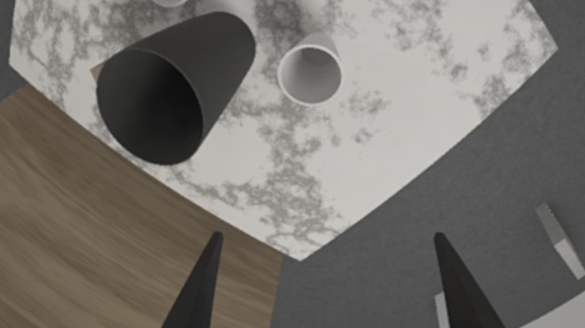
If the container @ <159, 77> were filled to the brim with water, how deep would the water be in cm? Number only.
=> 19.3
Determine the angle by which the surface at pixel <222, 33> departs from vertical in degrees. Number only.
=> 2
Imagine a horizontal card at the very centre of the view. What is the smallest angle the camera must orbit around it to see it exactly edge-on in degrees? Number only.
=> 52
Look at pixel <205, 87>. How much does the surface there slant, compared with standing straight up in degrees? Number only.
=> 0
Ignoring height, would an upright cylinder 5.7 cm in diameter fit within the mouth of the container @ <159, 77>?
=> Yes
